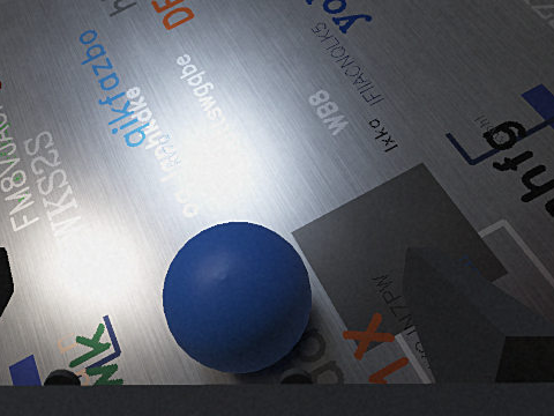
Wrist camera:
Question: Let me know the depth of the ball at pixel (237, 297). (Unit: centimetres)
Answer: 19

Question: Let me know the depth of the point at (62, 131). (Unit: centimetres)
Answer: 31

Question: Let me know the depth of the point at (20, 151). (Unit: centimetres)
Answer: 31

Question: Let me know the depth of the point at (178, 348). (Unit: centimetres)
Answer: 25

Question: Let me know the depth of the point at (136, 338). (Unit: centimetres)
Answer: 25

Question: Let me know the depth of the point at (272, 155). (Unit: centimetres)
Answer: 29

